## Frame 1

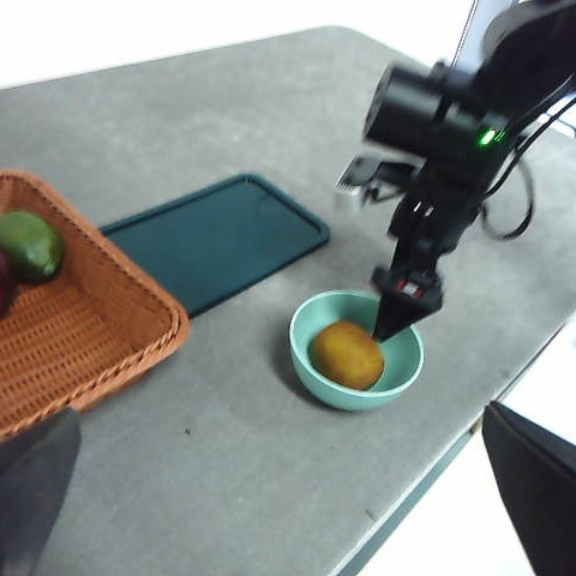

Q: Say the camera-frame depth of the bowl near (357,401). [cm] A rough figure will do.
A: About 46cm
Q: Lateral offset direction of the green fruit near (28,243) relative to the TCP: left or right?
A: Left
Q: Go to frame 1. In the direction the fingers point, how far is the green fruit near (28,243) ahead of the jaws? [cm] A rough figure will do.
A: About 37cm
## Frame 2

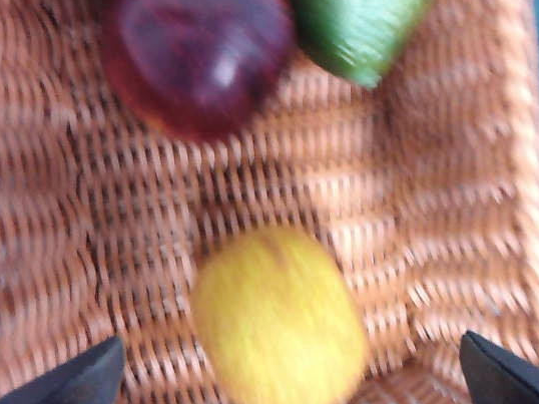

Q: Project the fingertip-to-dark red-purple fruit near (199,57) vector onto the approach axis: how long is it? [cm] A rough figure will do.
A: About 3cm
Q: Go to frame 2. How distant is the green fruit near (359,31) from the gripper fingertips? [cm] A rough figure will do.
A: About 10cm
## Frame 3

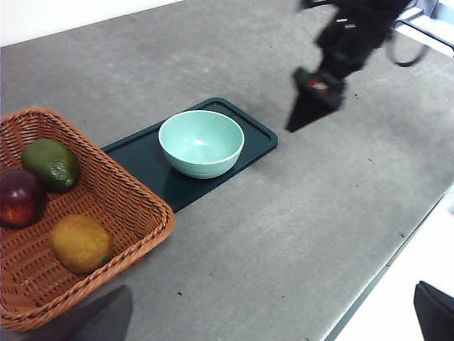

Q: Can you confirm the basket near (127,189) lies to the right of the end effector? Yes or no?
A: No
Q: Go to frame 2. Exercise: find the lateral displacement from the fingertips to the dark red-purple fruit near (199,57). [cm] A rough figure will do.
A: Left: 3cm
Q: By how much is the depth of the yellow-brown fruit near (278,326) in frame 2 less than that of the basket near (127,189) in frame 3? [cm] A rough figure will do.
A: 32cm
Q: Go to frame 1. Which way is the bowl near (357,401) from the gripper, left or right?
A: Right
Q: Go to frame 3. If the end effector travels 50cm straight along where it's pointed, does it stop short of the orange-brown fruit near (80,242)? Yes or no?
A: No
